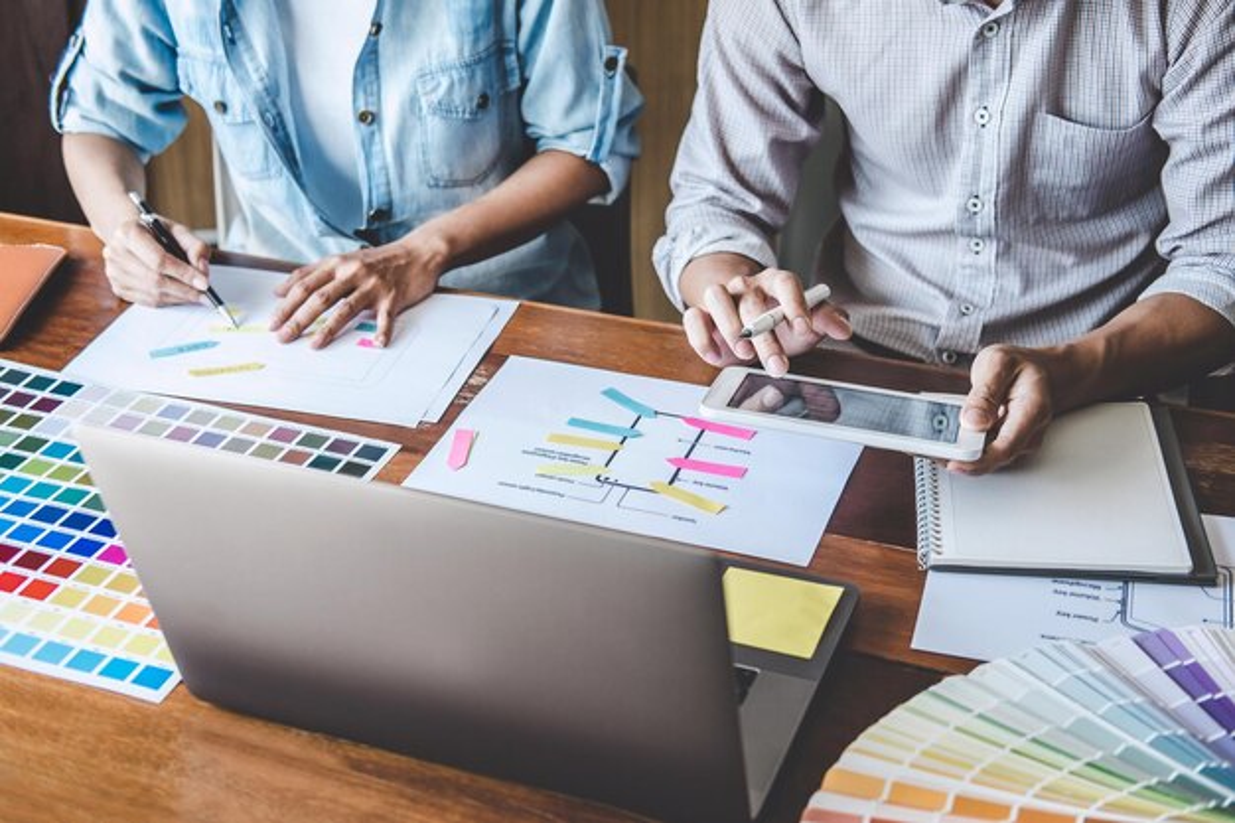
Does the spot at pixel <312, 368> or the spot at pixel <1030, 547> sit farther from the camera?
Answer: The spot at pixel <312, 368>
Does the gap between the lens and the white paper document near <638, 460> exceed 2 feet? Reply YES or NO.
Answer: YES
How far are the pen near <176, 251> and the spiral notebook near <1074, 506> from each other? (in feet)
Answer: Approximately 2.4 feet
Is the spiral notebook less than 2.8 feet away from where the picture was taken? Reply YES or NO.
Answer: NO
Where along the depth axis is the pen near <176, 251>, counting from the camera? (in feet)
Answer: Approximately 5.7 feet
